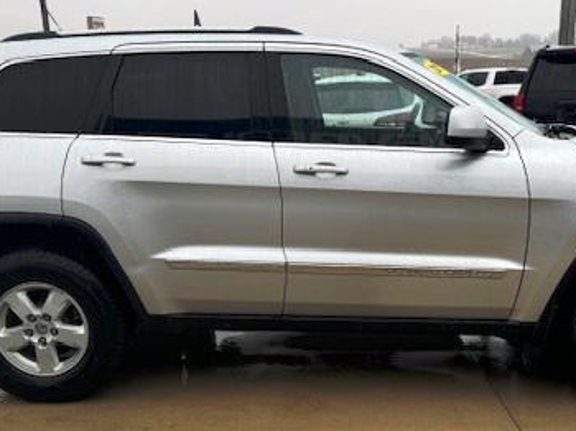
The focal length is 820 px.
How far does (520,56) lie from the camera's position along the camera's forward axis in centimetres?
5222

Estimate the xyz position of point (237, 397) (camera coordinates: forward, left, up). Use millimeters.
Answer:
(4232, 262, -949)

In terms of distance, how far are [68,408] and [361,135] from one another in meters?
2.01

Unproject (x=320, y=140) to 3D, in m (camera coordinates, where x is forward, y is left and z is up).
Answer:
(3.91, -0.15, 0.35)

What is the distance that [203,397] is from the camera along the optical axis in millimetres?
4254

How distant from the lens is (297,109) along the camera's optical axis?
3968 mm

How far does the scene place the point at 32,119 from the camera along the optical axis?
4.11 meters

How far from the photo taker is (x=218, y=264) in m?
3.93

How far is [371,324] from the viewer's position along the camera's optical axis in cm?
398

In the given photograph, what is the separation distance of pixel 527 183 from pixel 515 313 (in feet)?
2.09

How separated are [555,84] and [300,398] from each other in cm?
546

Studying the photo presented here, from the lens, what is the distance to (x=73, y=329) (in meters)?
4.09

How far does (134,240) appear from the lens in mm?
3947

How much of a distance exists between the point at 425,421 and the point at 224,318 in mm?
1112

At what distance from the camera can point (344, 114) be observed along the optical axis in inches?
155

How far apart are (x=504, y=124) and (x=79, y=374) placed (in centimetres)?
243

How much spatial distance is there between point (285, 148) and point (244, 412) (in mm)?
1316

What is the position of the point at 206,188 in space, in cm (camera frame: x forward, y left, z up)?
(388, 38, 12)
